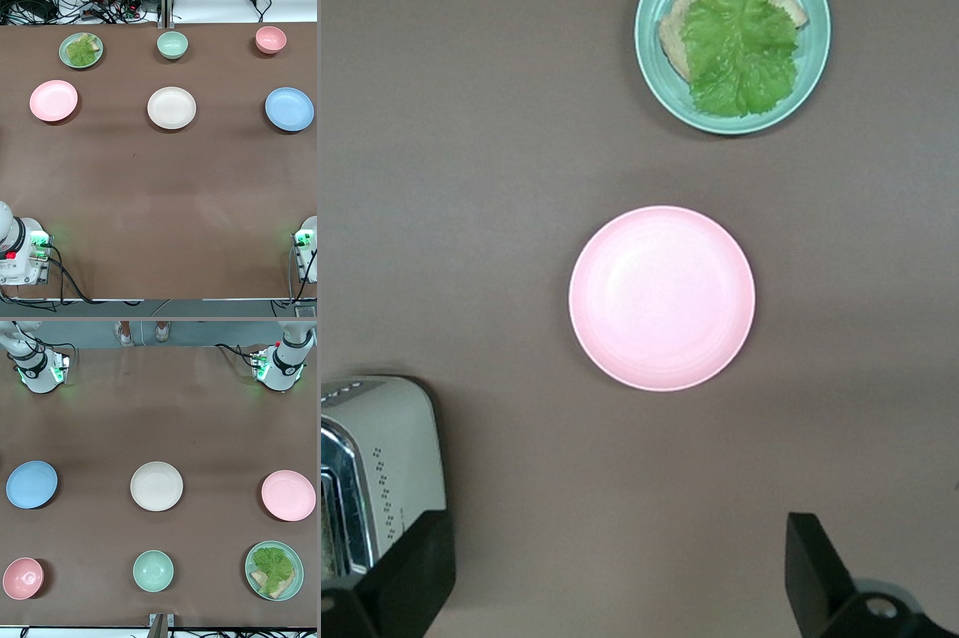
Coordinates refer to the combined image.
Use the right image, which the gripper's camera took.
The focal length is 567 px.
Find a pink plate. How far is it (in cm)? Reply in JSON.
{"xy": [662, 296], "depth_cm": 62.6}
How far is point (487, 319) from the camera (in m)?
0.636
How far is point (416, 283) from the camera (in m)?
0.630
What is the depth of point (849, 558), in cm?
66.9
